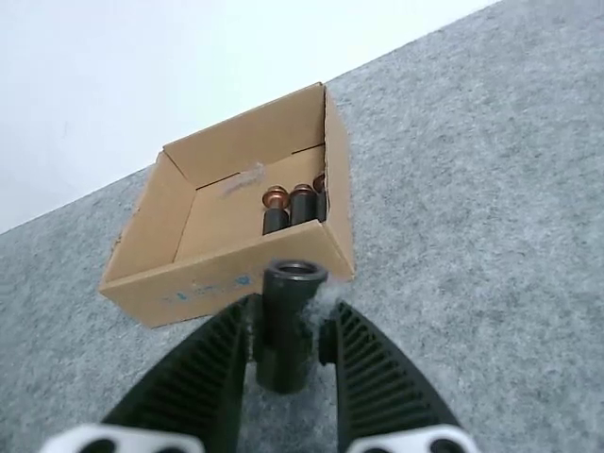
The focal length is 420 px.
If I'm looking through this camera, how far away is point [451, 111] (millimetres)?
299 millimetres

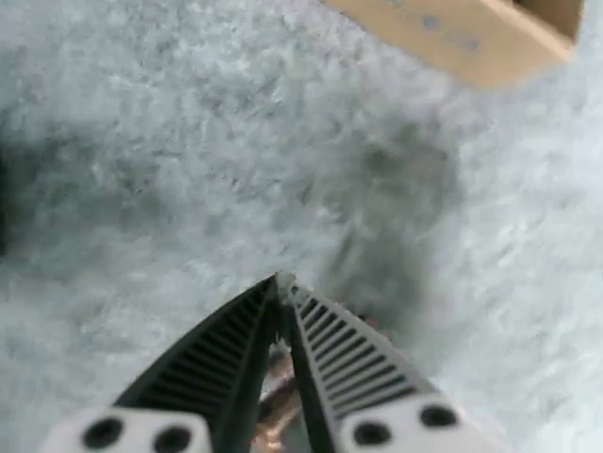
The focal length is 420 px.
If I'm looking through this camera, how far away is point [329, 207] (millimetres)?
187 millimetres

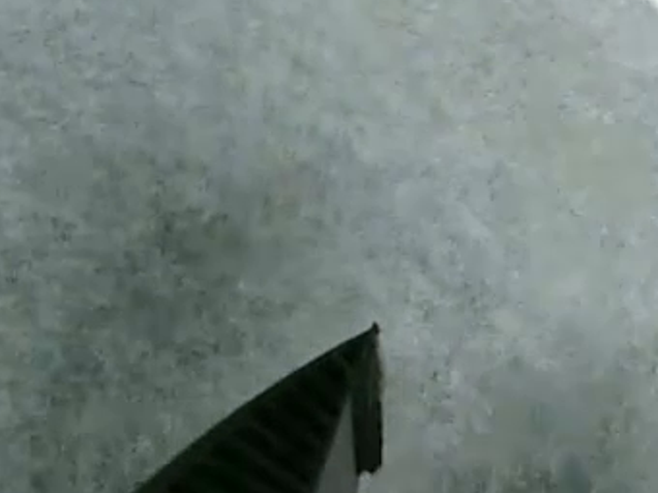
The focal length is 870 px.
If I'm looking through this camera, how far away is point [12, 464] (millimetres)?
294 millimetres

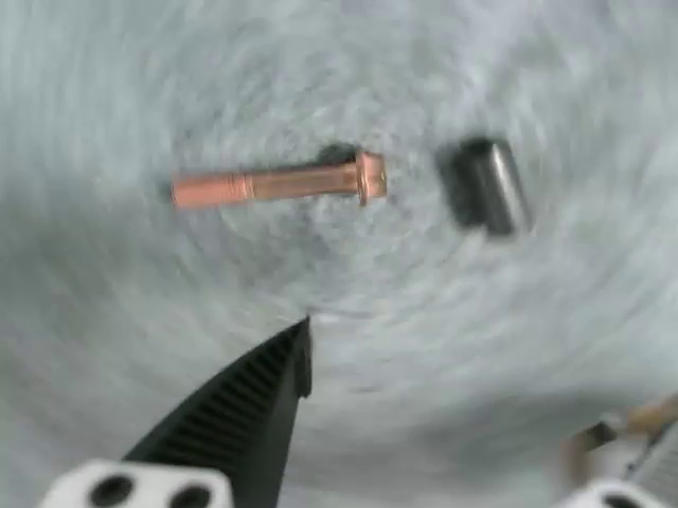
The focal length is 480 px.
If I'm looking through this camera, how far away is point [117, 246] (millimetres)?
172 millimetres

